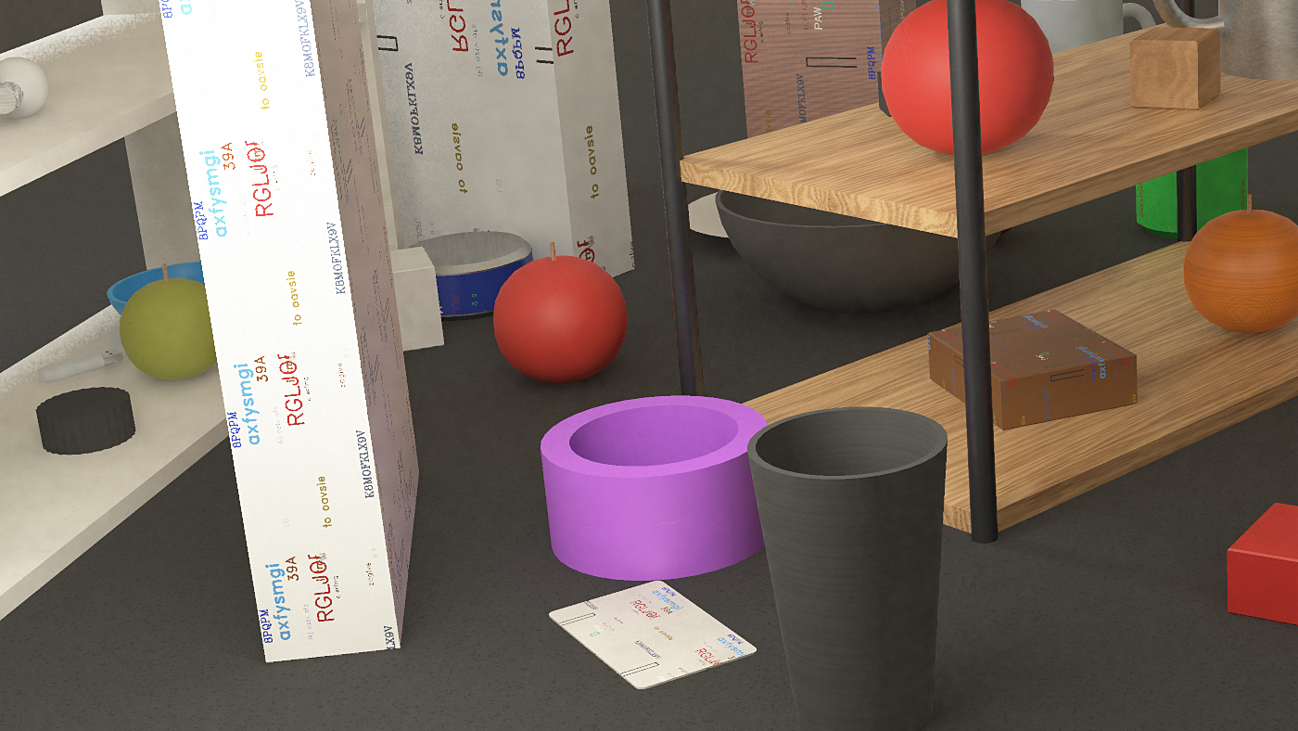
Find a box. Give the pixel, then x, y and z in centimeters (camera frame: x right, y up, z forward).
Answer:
[1041, 368], at (18.8, -0.2, 104.3)

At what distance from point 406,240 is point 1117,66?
1.688 feet

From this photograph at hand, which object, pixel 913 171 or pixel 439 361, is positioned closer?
pixel 913 171

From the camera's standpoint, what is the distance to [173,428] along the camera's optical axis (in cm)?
115.5

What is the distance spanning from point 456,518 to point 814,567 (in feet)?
1.01

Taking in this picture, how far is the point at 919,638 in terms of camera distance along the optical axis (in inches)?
30.46

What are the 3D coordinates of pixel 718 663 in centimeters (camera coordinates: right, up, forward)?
(2.8, -11.7, 85.6)

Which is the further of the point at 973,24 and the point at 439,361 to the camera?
the point at 439,361

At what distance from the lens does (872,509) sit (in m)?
0.74

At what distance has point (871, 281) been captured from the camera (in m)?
1.22

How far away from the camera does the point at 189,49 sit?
2.670 feet

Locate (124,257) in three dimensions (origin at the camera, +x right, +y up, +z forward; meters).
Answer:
(-0.373, 0.077, 1.549)

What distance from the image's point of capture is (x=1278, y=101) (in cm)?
105.1

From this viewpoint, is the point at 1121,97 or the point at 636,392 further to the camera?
the point at 636,392

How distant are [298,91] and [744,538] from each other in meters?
0.28

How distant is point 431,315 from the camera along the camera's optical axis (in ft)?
4.19

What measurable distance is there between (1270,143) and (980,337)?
733mm

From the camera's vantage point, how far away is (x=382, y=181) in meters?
1.37
